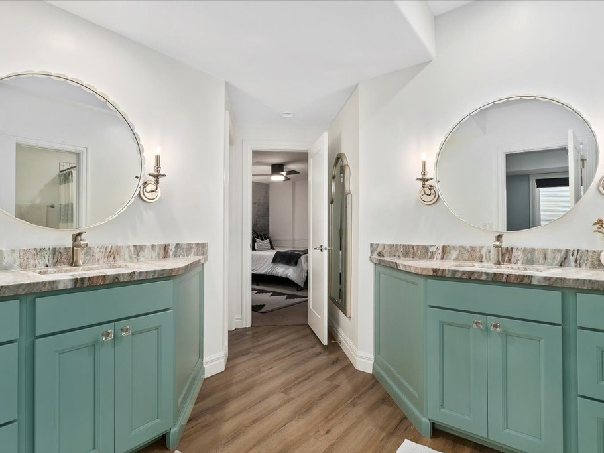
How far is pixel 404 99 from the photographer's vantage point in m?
2.50

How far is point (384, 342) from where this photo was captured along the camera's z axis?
2.41 metres

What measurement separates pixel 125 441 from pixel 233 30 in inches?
89.4

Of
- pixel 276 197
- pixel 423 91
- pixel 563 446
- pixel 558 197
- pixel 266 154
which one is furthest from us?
pixel 276 197

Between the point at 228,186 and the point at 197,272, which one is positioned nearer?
the point at 197,272

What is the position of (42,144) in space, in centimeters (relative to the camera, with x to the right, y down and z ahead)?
(-139, -44, 172)

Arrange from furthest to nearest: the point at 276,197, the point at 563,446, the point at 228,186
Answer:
the point at 276,197 > the point at 228,186 > the point at 563,446

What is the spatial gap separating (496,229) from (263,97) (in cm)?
217

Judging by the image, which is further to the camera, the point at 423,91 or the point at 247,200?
the point at 247,200

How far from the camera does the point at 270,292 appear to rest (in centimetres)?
570

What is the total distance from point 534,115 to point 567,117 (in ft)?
0.53

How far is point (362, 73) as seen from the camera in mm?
2581

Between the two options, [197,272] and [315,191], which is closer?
[197,272]

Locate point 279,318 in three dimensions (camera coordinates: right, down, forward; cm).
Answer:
(-29, 116, 415)

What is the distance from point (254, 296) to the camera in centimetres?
532

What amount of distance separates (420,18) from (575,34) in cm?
86

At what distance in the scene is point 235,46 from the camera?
2.15 meters

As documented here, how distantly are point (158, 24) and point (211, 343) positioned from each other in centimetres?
221

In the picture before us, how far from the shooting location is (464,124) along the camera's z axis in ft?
7.29

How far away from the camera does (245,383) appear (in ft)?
7.95

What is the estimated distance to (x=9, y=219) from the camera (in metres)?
1.61

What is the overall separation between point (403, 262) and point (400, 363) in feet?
2.19

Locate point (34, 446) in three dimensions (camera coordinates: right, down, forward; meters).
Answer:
(-1.01, 0.83, 1.22)
